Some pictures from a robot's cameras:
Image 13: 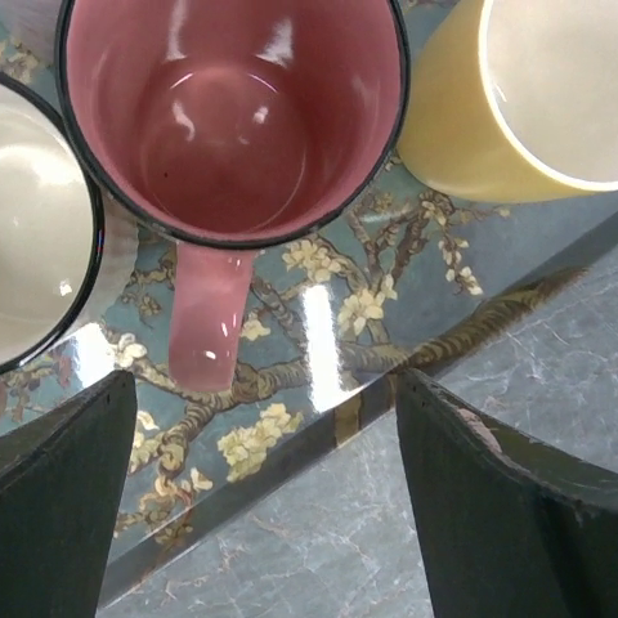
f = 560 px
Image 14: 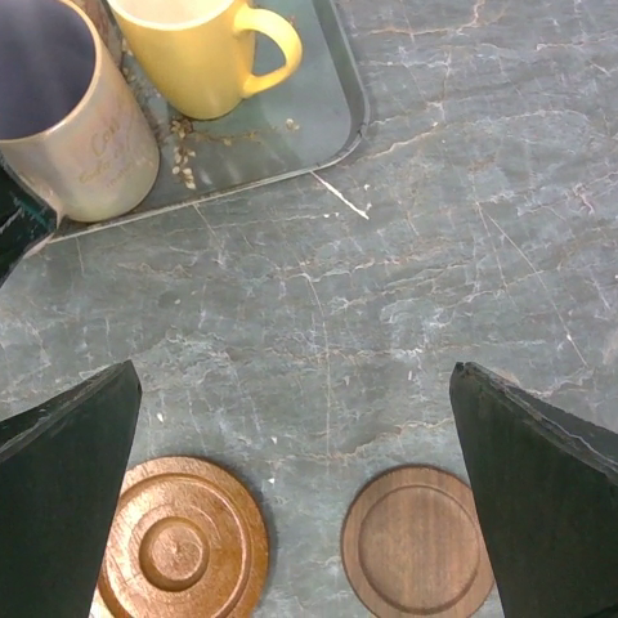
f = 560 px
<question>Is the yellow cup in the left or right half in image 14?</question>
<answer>Left</answer>
